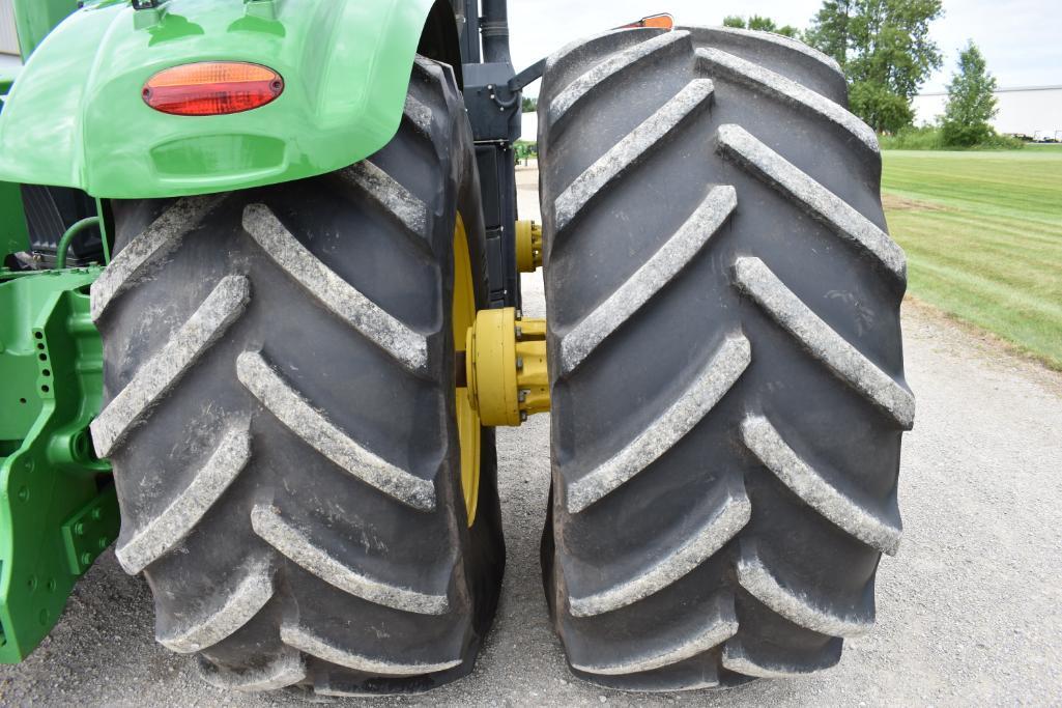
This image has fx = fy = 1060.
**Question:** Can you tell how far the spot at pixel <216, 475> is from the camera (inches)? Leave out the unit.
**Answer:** 80.7

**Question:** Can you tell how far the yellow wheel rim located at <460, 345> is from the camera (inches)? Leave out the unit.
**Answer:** 120.3

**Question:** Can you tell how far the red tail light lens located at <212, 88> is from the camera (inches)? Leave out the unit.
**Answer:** 75.0

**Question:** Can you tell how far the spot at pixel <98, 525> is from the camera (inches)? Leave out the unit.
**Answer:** 110.6

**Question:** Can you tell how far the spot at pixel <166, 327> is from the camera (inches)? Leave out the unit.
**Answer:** 81.8

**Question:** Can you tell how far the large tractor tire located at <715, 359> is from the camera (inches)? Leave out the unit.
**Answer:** 79.7

